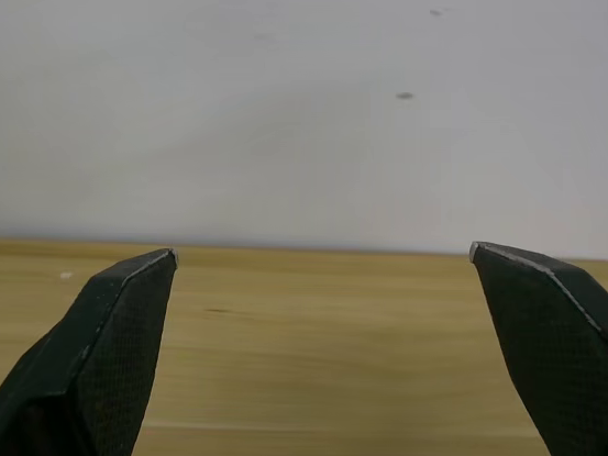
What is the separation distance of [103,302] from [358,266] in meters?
0.205

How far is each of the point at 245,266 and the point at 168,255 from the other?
0.513ft

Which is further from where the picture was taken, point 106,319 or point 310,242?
point 310,242

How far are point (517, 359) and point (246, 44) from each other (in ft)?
0.542

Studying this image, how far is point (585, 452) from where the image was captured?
0.214 ft

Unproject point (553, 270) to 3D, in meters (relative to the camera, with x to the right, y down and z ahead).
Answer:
(0.044, 0.008, 0.076)

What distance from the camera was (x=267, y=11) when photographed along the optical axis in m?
0.179

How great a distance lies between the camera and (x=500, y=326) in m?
0.087

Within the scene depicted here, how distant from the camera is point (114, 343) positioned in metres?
0.065

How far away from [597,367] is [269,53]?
17.3 cm

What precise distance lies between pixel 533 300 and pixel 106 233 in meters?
0.256

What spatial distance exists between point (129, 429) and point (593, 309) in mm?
77

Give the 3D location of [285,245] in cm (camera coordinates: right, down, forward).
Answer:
(-1.2, 1.2, 27.7)

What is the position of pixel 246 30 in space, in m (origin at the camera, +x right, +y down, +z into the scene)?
(-0.025, -0.087, 0.184)

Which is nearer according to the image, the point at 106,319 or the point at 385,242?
the point at 106,319

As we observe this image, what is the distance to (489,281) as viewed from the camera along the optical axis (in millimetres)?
93

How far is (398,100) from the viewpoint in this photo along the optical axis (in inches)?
8.21

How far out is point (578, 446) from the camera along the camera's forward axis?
66 mm

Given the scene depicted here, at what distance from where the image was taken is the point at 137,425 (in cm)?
7.4

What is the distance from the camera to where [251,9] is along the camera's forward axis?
7.02 inches
